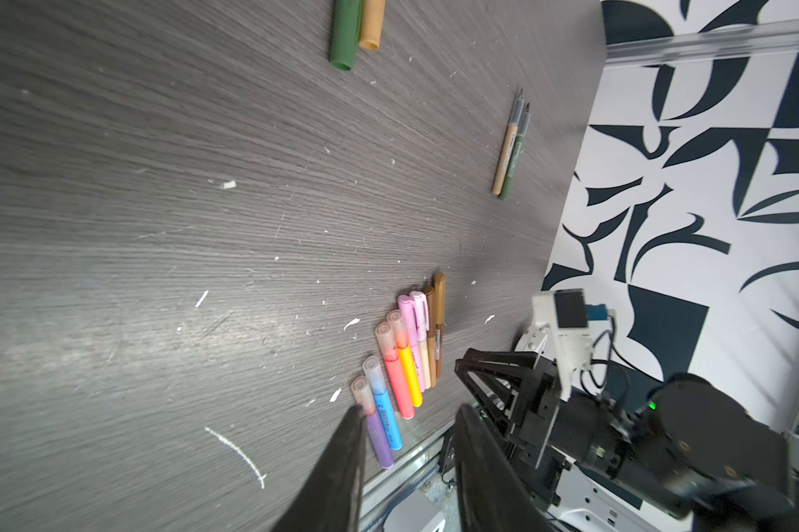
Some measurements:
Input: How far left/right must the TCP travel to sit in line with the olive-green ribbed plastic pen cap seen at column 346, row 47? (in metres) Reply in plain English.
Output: The lateral move that lines the hand up with the olive-green ribbed plastic pen cap seen at column 346, row 47 is 0.034 metres to the left.
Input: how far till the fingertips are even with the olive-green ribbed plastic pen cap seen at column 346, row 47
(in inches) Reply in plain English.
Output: The approach-axis offset between the TCP and the olive-green ribbed plastic pen cap seen at column 346, row 47 is 5.6 inches.
